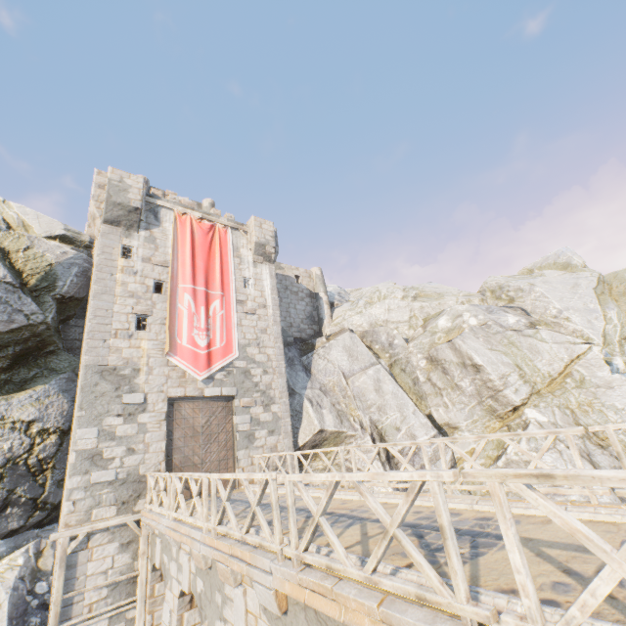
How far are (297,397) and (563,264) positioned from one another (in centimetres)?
2203

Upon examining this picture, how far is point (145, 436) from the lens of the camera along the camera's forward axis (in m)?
12.1

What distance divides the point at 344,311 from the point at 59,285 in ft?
57.3

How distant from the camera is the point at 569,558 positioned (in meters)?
3.64

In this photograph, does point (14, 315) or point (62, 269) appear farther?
point (62, 269)

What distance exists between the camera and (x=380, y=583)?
321 centimetres

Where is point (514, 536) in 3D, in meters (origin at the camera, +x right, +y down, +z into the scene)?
(1.54, 1.71, 2.39)

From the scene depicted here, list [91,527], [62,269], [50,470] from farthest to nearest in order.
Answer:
[62,269]
[50,470]
[91,527]

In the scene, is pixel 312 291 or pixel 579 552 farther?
pixel 312 291

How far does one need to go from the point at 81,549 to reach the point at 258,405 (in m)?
7.81

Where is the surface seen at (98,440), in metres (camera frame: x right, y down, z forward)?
(-7.70, 4.58, 11.23)

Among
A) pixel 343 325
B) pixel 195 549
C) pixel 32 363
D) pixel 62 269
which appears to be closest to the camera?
pixel 195 549

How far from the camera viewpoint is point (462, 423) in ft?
58.7

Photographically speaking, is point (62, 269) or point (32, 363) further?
point (62, 269)

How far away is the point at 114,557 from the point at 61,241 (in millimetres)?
14544

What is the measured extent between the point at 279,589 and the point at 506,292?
2475cm

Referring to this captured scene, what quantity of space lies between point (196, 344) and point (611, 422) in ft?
65.5

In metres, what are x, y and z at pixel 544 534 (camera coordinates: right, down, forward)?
(3.25, 3.11, 4.40)

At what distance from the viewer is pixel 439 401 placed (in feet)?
63.1

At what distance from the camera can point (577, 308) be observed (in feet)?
62.7

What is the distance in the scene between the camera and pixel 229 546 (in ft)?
18.8

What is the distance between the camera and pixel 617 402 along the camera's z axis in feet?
49.8

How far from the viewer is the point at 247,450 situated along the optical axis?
14352mm
